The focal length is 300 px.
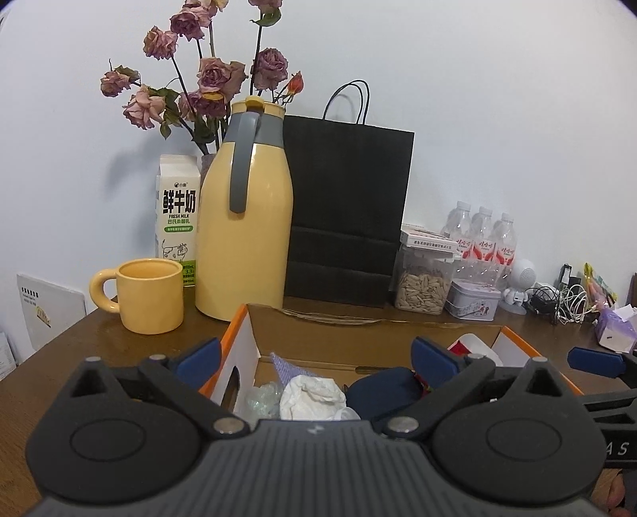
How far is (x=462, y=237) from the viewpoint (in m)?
0.592

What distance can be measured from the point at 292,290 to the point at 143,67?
2.229ft

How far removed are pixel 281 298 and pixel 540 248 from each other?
69.4 centimetres

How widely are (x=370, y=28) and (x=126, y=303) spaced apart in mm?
724

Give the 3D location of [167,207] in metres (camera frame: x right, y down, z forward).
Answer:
(-0.253, -0.098, 0.451)

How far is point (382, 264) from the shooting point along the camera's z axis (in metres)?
0.533

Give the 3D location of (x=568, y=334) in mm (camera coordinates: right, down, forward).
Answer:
(591, 162, 497)

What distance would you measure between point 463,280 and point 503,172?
0.294 metres

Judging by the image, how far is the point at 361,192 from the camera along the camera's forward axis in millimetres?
511

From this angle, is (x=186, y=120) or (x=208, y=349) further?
(x=186, y=120)

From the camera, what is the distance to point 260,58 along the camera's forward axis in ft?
1.250

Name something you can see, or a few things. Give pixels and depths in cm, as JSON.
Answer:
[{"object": "tin", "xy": [474, 304], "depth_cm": 53.1}, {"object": "yellow thermos", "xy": [247, 215], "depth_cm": 37.3}, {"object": "black paper bag", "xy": [346, 215], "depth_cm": 52.2}, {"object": "seed jar", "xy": [422, 282], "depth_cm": 53.0}, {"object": "milk carton", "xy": [177, 219], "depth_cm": 46.7}, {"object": "crumpled white tissue", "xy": [313, 398], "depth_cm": 19.7}]

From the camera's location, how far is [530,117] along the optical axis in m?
0.549

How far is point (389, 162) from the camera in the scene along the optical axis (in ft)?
1.614

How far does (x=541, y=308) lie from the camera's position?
596 mm

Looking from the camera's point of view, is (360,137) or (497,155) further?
(497,155)

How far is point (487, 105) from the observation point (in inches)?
21.75
